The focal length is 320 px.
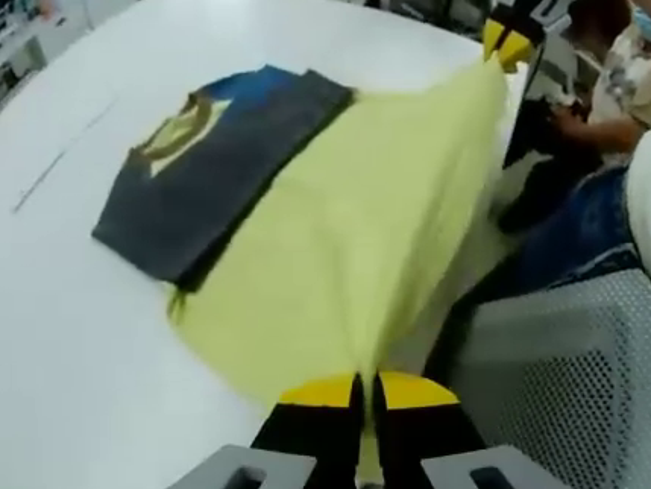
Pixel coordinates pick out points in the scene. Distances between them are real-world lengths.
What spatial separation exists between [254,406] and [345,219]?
16.6cm

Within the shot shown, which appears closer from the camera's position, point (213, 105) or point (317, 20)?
point (213, 105)

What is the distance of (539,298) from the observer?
17.9cm

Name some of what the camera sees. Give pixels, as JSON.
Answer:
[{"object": "white table", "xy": [34, 334]}]

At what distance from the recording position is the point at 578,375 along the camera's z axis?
127 mm

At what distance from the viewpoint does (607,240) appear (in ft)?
0.456

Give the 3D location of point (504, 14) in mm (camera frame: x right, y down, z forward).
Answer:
(156, -211, 204)

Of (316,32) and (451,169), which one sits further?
(316,32)

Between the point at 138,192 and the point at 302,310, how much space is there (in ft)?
0.755

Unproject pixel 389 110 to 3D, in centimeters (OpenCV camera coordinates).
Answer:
(7.3, -16.0, 35.5)

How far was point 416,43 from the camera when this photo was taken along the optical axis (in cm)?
46.8

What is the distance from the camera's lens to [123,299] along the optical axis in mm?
262

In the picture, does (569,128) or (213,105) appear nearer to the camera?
(213,105)

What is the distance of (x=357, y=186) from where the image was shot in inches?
11.17

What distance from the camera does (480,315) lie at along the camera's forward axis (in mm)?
232

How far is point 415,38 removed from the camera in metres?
0.478

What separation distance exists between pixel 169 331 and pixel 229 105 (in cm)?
27.9

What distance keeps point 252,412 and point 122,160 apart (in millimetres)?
337
